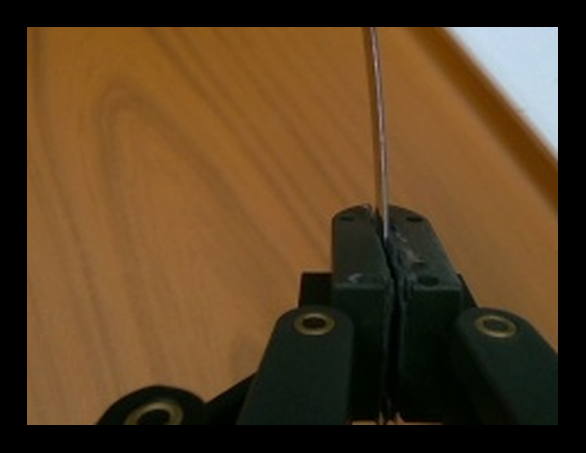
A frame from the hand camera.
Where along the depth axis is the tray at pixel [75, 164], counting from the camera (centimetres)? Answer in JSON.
{"estimate_cm": 17.1}
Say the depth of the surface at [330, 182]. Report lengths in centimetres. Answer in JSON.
{"estimate_cm": 16.6}
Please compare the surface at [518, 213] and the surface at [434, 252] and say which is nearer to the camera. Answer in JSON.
{"estimate": "surface at [434, 252]"}
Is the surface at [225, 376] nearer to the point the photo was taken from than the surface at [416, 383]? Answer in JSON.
{"estimate": false}
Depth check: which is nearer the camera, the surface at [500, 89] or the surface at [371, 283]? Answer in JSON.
{"estimate": "surface at [371, 283]"}
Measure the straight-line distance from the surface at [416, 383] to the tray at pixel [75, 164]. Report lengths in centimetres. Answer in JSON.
{"estimate_cm": 14.0}
